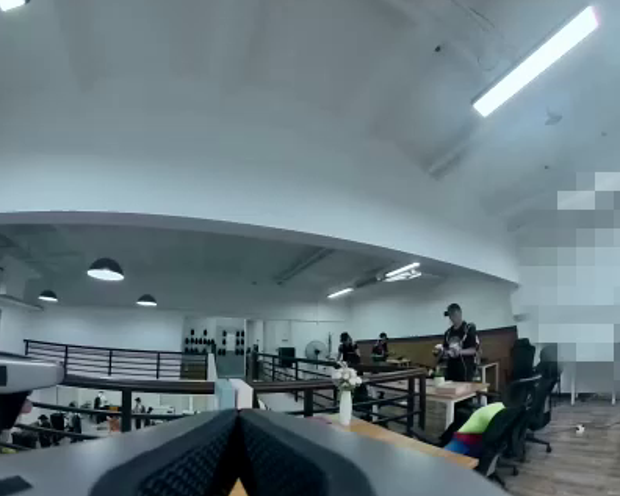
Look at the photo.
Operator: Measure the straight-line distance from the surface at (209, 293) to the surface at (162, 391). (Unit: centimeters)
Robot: Close to 471.5 cm.
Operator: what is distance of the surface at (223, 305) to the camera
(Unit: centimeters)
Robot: Approximately 553.7 cm.
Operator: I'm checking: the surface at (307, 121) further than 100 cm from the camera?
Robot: yes
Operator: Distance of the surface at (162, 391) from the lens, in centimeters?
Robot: It's 107.4 cm away.
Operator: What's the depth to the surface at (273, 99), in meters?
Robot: 2.330 m.
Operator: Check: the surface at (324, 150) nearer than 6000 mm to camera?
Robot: yes
